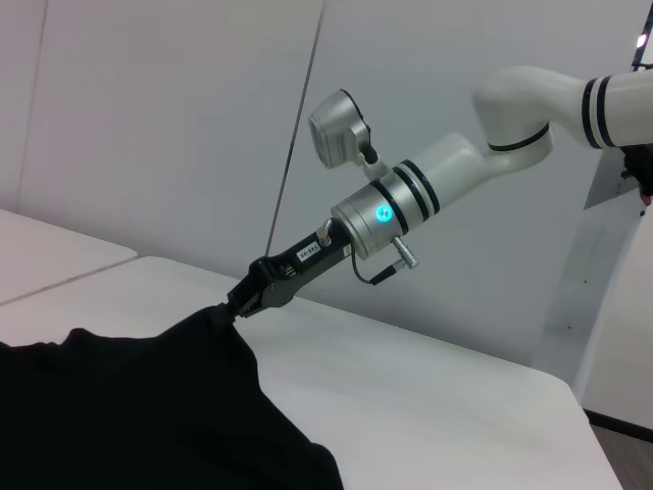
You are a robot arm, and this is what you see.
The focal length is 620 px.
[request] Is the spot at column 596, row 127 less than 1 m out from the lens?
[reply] Yes
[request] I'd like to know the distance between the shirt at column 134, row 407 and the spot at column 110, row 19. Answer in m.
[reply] Somewhere around 0.609 m.
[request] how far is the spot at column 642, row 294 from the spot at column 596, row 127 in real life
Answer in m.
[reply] Looks like 1.757 m.
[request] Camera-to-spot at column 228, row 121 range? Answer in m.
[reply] Maybe 0.847 m.
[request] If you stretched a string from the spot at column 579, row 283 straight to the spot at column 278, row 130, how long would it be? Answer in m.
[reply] That's roughly 1.326 m.
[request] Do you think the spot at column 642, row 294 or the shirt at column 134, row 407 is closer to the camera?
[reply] Looks like the shirt at column 134, row 407.
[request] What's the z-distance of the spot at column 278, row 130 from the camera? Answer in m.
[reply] Looks like 0.839 m.
